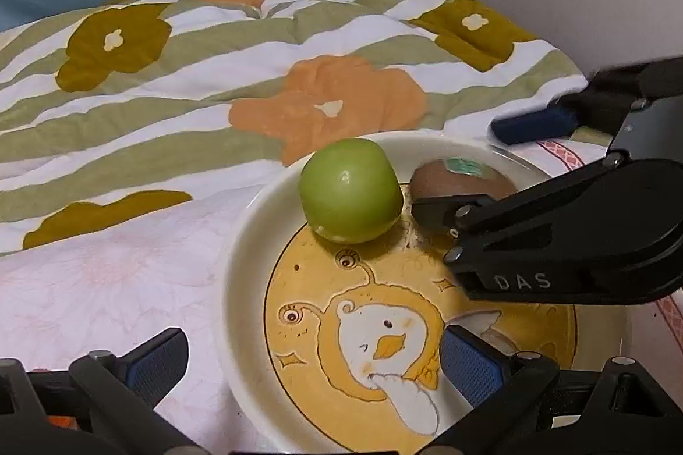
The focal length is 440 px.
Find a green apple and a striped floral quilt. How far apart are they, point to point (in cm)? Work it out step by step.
Green apple: at (350, 191), depth ~ 20.2 cm
Striped floral quilt: at (205, 63), depth ~ 65.3 cm
Offset in the image plane ~ 32.5 cm
Depth offset = 65.3 - 20.2 = 45.1 cm
Straight-line distance = sqrt(offset in the image plane**2 + depth offset**2) = sqrt(32.5**2 + 45.1**2) = 55.6 cm
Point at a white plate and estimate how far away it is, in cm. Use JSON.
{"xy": [245, 260], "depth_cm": 20.9}
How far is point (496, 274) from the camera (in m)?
0.130
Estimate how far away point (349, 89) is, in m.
0.612
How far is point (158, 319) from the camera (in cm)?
21.9
